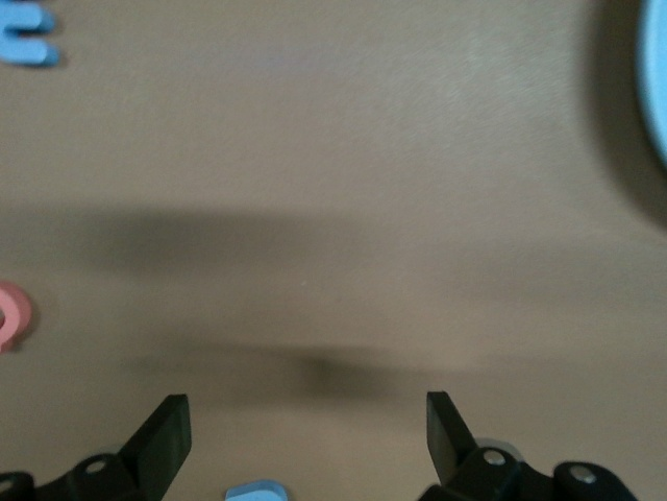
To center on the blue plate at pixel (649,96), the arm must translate right.
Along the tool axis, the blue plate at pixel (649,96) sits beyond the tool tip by 0.9 centimetres.
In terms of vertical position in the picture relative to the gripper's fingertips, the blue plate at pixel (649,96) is further up.
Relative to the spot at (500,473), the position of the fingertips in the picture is higher.
